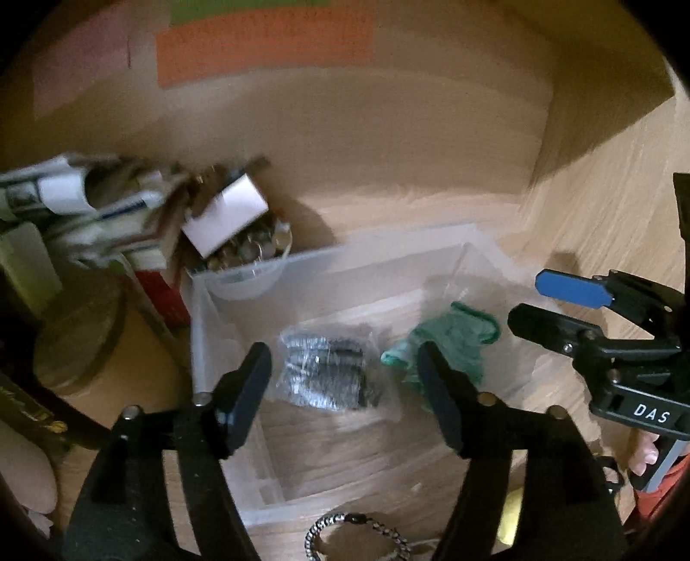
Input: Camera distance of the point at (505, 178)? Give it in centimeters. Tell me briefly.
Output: The range from the camera to the point at (505, 178) is 33.8 cm.
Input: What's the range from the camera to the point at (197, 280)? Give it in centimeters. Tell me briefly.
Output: The distance from the camera to the point at (197, 280) is 16.4 cm.
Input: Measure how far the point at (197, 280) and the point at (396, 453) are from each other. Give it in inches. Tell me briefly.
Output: The Euclidean distance from the point at (197, 280) to the point at (396, 453) measures 7.3 in.
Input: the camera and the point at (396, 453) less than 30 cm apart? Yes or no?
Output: yes
